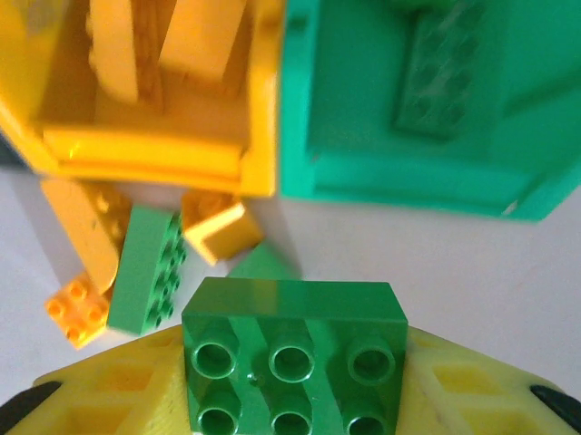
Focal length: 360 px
Say which is nearer to the lens: the spot at [571, 97] or the spot at [186, 393].
[A] the spot at [186, 393]
[B] the spot at [571, 97]
Answer:
A
Could you work out the distance between the spot at [548, 368] and the spot at [186, 393]?
[A] 20.6 cm
[B] 10.6 cm
Answer:
A
What is the depth value of the spot at [548, 368]?
[A] 19.3 cm
[B] 42.1 cm
Answer:
A
How far back from the lens is the spot at [463, 30]?
[A] 36.3 cm
[B] 16.6 cm
[C] 11.2 cm
[D] 24.5 cm
Answer:
B
checking depth order, the spot at [40, 306] or the spot at [247, 228] nearer the camera?
[A] the spot at [247, 228]
[B] the spot at [40, 306]
Answer:
A
At what distance from the camera does the spot at [290, 262] appear?
[A] 41.9 cm
[B] 20.0 cm
Answer:
B
